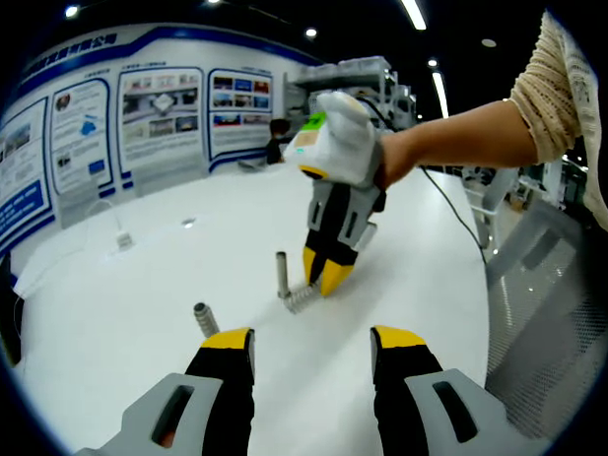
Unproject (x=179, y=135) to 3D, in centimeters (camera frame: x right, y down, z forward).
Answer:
(-124.5, -92.9, 168.2)

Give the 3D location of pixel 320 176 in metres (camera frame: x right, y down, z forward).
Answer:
(0.015, -0.045, 0.180)

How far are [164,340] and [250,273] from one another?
149mm

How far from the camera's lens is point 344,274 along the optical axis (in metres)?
0.21

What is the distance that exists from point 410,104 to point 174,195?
3593 millimetres

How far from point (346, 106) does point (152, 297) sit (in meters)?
0.31

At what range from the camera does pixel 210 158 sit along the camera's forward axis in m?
2.05

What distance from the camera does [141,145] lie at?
1.40 metres

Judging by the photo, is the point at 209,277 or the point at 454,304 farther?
the point at 209,277

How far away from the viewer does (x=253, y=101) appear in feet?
7.26

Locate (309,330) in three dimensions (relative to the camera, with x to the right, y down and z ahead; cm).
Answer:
(0.5, 10.1, 18.9)

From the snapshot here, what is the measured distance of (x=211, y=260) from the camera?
0.30 metres

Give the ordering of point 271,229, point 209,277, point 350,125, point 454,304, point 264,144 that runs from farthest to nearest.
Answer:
1. point 264,144
2. point 271,229
3. point 209,277
4. point 454,304
5. point 350,125

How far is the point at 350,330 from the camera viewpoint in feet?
0.61

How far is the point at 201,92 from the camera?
166.5cm

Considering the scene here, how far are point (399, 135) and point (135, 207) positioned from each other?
85.7cm

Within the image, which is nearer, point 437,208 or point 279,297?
point 279,297

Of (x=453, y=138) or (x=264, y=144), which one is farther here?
(x=264, y=144)

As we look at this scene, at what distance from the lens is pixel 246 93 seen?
2.09 metres

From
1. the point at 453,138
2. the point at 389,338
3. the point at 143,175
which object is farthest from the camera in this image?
the point at 143,175

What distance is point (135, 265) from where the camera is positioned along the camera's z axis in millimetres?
277

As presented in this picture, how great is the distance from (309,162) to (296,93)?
10.583ft

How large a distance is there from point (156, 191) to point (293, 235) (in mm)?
857
